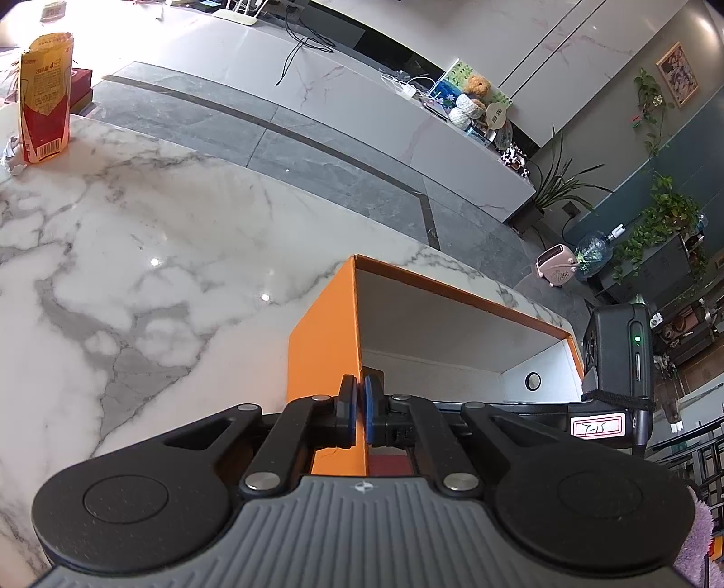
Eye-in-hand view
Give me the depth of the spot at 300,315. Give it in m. The spot at 300,315 sits about 0.314 meters away.
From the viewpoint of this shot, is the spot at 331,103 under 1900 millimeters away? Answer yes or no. Yes.
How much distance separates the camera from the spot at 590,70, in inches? 48.5 inches, roughly.
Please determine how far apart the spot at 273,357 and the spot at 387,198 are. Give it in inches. They're about 45.8 inches apart.
